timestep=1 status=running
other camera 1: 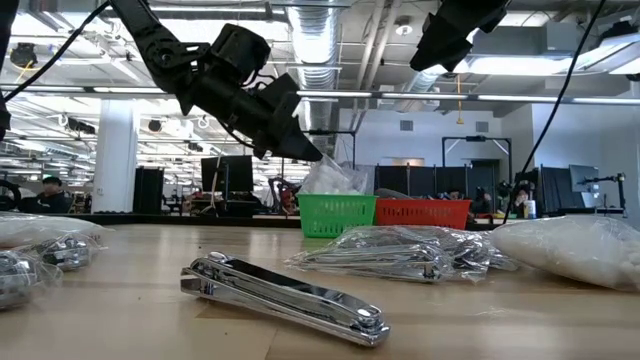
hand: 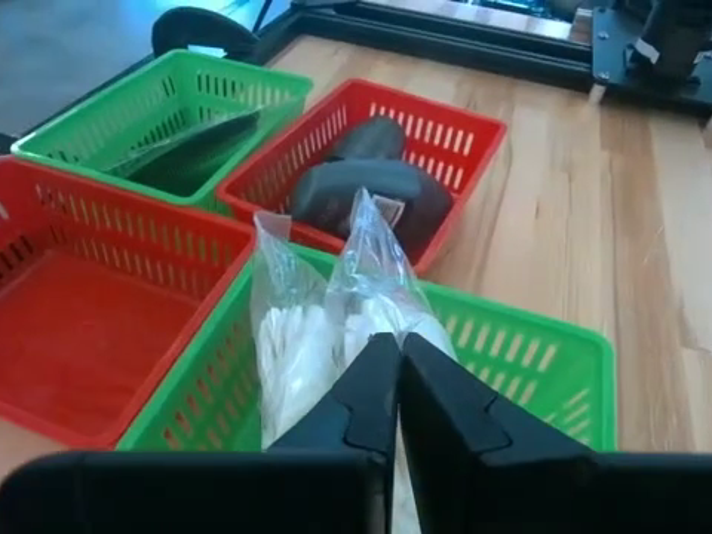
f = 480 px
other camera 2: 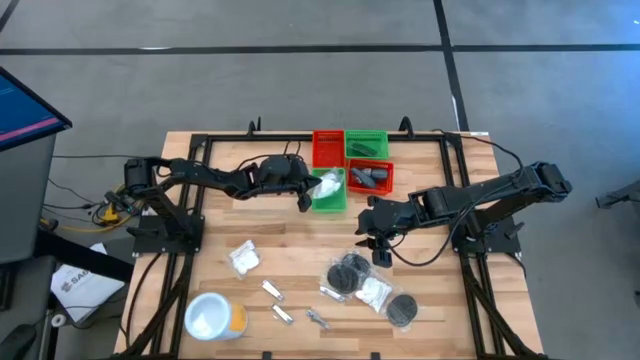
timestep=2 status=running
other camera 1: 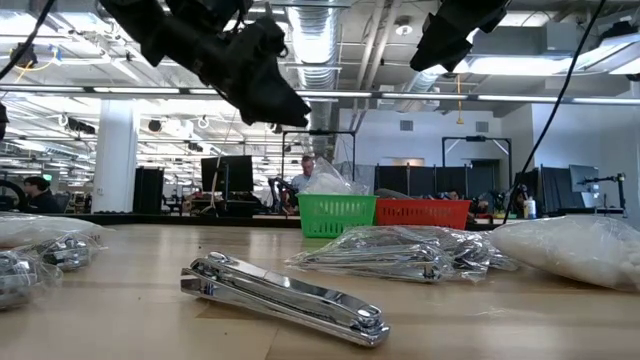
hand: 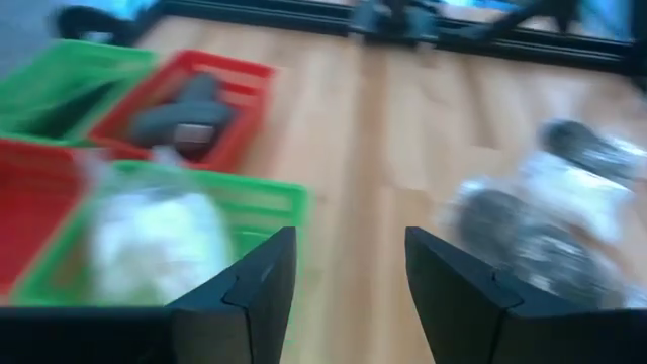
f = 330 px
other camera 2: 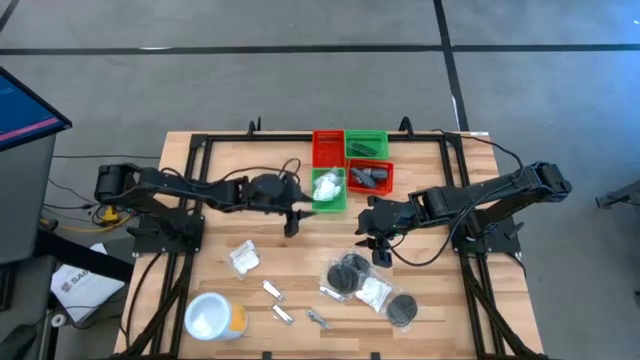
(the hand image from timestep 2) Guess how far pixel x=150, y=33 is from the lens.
The camera is 18.9 inches from pixel x=150, y=33.
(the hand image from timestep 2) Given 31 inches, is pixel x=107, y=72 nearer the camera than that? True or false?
true
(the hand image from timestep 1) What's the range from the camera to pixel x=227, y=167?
9.9 inches from the camera.
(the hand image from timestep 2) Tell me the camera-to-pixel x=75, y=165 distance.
Estimated at 10.2 inches.
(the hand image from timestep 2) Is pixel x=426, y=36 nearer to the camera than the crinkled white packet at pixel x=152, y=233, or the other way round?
I'd say the crinkled white packet at pixel x=152, y=233.
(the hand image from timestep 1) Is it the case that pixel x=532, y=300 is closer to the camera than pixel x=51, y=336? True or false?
false
